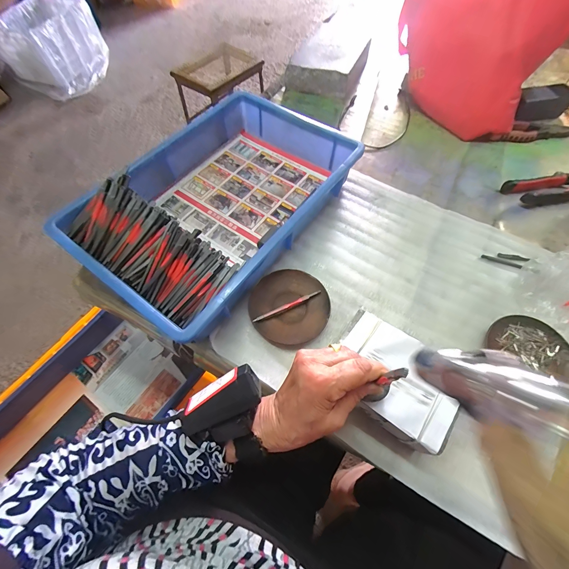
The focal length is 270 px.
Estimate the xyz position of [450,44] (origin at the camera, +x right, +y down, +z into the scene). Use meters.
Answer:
(0.323, -0.466, 0.528)

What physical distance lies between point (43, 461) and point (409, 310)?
453 millimetres

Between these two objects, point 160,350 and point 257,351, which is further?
point 160,350

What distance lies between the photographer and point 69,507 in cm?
22.1

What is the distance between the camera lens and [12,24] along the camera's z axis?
4.175ft

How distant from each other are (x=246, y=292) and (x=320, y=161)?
0.31 meters

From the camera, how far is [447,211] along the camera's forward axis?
49.9cm

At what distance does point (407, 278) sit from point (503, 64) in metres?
0.46

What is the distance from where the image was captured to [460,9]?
49.8cm

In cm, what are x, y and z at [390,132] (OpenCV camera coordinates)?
(23.5, -33.7, 60.5)

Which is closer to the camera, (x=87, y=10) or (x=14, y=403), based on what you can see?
(x=14, y=403)

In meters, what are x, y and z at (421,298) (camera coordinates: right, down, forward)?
(0.212, 0.021, 0.420)

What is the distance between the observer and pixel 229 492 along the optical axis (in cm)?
33.8

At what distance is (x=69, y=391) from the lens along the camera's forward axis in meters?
0.61

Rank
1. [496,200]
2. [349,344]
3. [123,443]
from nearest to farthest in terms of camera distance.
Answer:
[123,443] → [349,344] → [496,200]

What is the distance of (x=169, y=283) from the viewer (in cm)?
37.1

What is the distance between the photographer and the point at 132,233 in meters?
0.38

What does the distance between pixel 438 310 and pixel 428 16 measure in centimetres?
56.7

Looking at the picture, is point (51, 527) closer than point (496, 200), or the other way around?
point (51, 527)

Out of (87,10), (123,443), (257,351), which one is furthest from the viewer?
(87,10)

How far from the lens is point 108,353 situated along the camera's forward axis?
0.66 meters

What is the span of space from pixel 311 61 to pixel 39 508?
0.84m

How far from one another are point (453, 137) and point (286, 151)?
37.1 cm
